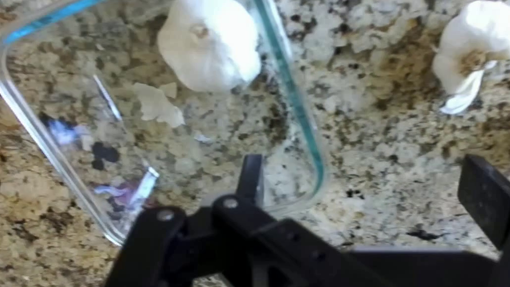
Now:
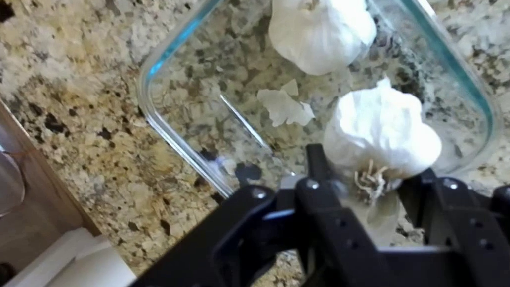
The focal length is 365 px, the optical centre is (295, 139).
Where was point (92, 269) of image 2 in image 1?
out of view
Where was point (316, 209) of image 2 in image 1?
on the gripper
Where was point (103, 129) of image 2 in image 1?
out of view
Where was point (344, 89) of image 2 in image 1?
[221, 106]
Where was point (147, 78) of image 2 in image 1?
[7, 41]
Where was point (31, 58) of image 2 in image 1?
out of view
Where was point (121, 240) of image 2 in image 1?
out of view
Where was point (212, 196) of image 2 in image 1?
hidden
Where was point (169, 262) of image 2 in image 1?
on the gripper
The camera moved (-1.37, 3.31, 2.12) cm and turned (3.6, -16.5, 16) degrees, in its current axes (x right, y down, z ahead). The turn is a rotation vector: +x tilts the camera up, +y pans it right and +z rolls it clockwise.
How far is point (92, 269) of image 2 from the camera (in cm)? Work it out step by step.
Match in image 1: out of view, so can't triangulate
Estimated depth ~ 152.0 cm
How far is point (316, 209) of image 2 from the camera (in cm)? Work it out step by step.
Match in image 1: it moves with the camera, so can't triangulate
Estimated depth ~ 10.7 cm
